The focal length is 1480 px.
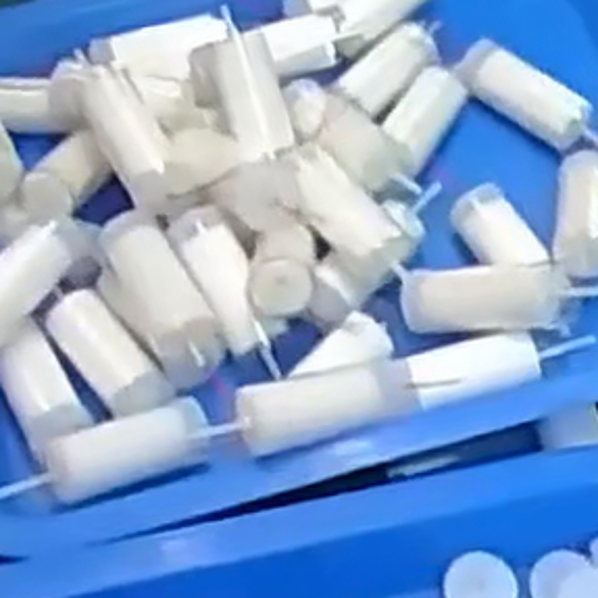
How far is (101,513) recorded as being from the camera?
1.433 feet

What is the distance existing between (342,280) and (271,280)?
0.04m

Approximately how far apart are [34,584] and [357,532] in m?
0.09

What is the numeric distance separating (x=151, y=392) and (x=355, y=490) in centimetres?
7.3

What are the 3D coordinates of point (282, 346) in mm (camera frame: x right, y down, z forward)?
(-5, 16, 488)

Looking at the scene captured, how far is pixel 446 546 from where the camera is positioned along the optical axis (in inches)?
17.37

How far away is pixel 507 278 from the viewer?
1.528ft

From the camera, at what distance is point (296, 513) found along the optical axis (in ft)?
1.43

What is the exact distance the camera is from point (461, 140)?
52.8 centimetres

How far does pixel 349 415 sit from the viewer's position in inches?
17.44

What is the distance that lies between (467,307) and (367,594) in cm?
9.5

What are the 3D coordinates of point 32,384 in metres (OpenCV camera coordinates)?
(-0.084, 0.027, 0.470)

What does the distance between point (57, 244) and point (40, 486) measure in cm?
8.2

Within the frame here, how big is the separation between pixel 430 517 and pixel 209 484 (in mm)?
66

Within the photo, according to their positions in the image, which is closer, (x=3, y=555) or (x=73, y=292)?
(x=3, y=555)

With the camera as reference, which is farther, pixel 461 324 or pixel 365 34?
pixel 365 34

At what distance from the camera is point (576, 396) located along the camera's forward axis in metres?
0.45

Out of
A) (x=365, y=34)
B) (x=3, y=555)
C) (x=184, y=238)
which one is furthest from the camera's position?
(x=365, y=34)

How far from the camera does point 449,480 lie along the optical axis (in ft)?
1.45

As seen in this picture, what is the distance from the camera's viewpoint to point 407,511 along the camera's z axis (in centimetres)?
44.0

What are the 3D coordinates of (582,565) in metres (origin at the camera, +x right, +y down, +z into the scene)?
(0.085, 0.079, 0.445)

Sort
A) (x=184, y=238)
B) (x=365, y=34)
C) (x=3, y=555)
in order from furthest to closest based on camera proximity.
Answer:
1. (x=365, y=34)
2. (x=184, y=238)
3. (x=3, y=555)
